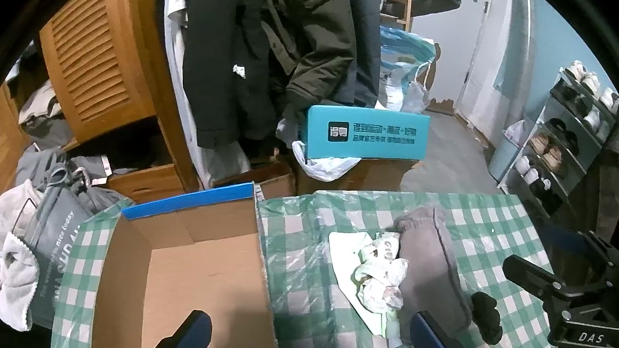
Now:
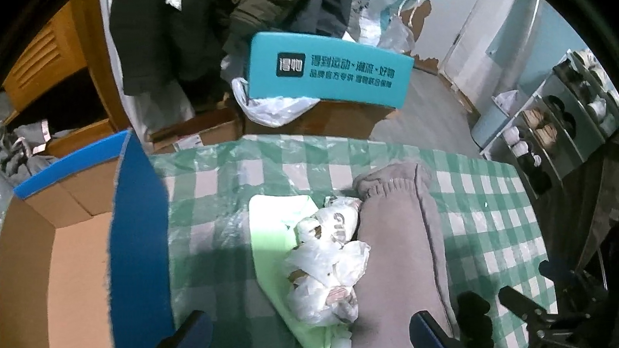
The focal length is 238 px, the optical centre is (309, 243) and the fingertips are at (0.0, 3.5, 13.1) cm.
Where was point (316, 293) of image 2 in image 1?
[378, 289]
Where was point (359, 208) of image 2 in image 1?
[399, 238]
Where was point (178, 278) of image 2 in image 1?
[277, 287]
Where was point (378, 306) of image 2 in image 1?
[414, 300]
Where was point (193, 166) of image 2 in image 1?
[281, 211]
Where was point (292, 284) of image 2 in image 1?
[361, 285]
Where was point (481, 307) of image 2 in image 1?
[491, 305]
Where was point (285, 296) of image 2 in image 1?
[357, 294]
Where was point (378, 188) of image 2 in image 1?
[411, 224]
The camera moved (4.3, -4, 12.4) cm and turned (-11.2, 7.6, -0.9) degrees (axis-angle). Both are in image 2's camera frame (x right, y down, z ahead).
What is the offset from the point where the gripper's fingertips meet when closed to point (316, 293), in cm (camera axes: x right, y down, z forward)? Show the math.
Same point in image 1: (378, 289)
Lens distortion: small
Corrected for the turn = (378, 289) rotated by (11.2, -7.6, 0.9) degrees = (344, 242)
Disparity in y = 242 - 293 = -51 px
Pixels from centre = 242 - 243 = -1 px
Depth = (focal length × move down - pixels from centre × move ahead) / disparity = (238 × (-4) - (-1) × 12.4) / (-51) = (-952 - (-12.4)) / (-51) = -939.6 / (-51) = 18.4 cm
Right of the camera = (x - centre x) × depth / focal length = (316 - 309) × 18.4 / 238 = 0.5 cm
Down from the camera = (y - centre y) × depth / focal length = (293 - 243) × 18.4 / 238 = 3.9 cm
From the fingertips = (right, down, depth) - fingertips = (0.5, 3.9, 18.4) - (0.0, 3.5, 13.1) = (0.5, 0.4, 5.3) cm
Between the fingers? no
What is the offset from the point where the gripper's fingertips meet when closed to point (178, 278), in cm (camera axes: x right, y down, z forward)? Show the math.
Same point in image 1: (277, 287)
Lens distortion: too large to triangulate
Depth by eye ≈ 21.5 cm
Right of the camera ≈ -13.4 cm
Down from the camera ≈ 3.6 cm
From the fingertips = (right, down, depth) - fingertips = (-13.4, 3.6, 21.5) - (0.0, 3.5, 13.1) = (-13.4, 0.1, 8.4) cm
Between the fingers? no
